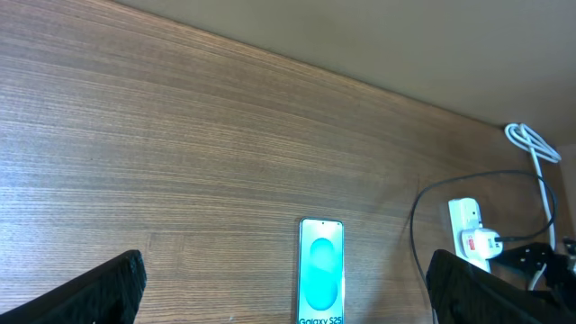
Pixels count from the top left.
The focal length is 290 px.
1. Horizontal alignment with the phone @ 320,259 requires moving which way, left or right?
Right.
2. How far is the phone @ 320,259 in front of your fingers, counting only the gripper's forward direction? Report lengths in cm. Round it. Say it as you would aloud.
Twenty-three centimetres.
